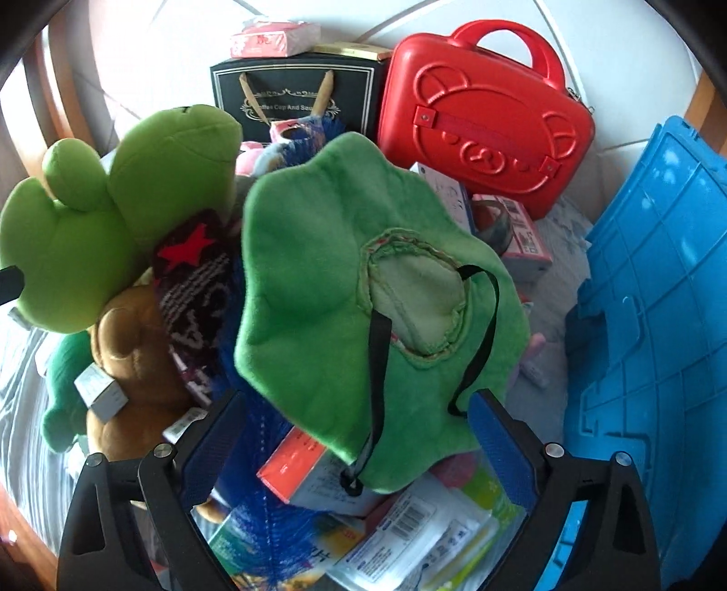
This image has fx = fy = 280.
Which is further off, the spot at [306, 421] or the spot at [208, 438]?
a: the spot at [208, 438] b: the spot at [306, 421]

b: the spot at [306, 421]

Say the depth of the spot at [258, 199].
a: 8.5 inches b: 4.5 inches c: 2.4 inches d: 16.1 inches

b: 4.5 inches

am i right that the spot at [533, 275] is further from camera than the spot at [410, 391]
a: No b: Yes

b: Yes

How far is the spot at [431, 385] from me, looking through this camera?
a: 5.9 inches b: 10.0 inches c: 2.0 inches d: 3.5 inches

a: 5.9 inches

